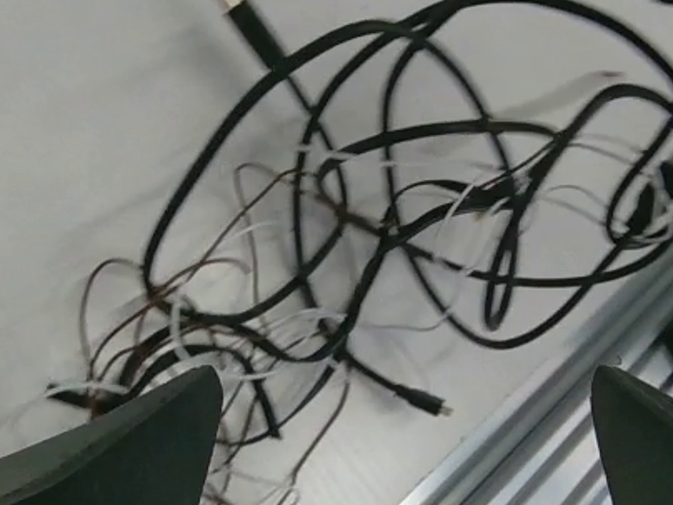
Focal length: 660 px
Question: How far is it from the plug located at 244,17 over to point 144,402?
Answer: 0.273m.

Question: Report the point-to-point distance between point 37,415 and point 304,262.
Answer: 0.149m.

Question: Which object has the greater depth, the plug located at 244,17 or point 144,402?
Answer: The plug located at 244,17.

